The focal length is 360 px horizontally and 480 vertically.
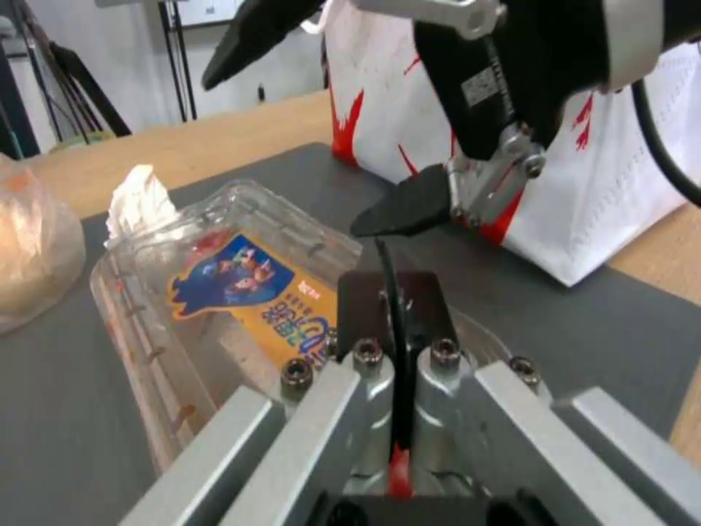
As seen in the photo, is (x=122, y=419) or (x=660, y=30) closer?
(x=660, y=30)

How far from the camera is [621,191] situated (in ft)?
0.704

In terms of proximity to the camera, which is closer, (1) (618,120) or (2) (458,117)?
(2) (458,117)

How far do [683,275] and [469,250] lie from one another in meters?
0.135

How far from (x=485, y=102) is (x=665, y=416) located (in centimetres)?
13.4

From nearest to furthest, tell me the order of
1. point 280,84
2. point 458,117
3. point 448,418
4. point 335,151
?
point 448,418
point 458,117
point 335,151
point 280,84

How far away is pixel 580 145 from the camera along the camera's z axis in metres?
0.193

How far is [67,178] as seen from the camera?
419mm

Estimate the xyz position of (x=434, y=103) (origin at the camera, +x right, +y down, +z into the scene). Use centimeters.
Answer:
(5.7, -7.8, 23.2)

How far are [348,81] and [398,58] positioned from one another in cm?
7.5

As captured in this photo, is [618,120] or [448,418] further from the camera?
[618,120]

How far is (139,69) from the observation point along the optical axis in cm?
260.6

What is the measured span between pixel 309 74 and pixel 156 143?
3.341m

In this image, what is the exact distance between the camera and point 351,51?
0.284m

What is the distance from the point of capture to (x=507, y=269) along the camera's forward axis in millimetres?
238

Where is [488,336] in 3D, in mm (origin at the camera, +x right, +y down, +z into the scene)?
(77, 31, 194)

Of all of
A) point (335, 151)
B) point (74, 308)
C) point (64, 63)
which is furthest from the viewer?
point (64, 63)

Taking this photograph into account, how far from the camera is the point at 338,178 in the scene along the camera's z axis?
37.0cm

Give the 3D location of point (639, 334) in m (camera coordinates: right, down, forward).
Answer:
(0.159, 0.030, 0.191)

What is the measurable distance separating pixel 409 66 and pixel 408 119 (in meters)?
0.029

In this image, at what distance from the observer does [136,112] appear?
2668 mm

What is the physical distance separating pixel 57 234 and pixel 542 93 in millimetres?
281

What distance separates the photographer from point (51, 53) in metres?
1.898
